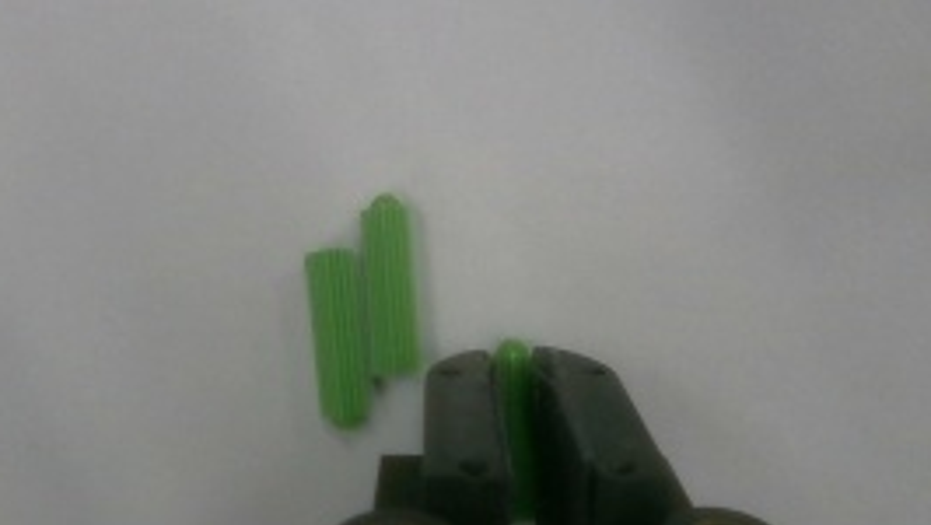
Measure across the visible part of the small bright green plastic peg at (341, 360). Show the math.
Real size ≈ 2.5 cm
Endpoints: (330, 249), (348, 423)
Size in the image = √((348 − 330)² + (423 − 249)²) = 175 px
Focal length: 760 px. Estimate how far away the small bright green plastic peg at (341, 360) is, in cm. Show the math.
Distance = focal length × real size ÷ size in the image = 760 × 2.5 ÷ 175 = 10.9 cm
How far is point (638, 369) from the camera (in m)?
0.11
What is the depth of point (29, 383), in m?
0.12
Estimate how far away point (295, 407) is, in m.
0.12
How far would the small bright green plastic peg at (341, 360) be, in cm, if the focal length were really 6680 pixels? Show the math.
Distance = focal length × real size ÷ size in the image = 6680 × 2.5 ÷ 175 = 95.4 cm
